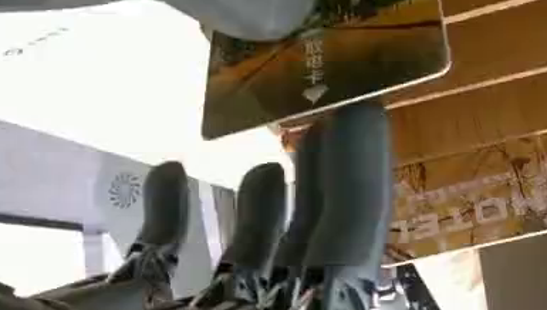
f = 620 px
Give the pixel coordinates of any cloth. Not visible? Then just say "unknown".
unknown
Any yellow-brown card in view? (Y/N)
Y
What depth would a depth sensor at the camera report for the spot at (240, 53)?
5.8 in.
